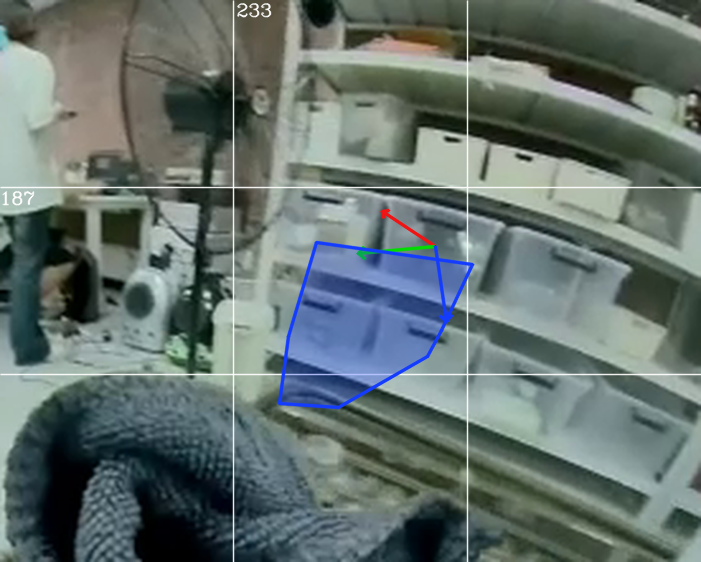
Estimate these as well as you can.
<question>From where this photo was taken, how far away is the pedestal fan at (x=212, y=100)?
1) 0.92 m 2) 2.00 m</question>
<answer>1</answer>
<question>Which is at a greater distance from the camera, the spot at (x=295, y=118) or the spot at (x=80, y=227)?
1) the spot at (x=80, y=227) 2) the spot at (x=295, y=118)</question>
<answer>1</answer>
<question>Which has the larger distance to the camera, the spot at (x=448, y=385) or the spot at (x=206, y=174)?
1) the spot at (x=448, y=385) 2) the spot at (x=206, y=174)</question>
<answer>1</answer>
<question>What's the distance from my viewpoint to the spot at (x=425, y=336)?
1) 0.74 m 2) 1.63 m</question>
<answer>2</answer>
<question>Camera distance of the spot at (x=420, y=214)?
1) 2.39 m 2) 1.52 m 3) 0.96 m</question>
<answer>2</answer>
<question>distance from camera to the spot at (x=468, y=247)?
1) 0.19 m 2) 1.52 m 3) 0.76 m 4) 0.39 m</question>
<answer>2</answer>
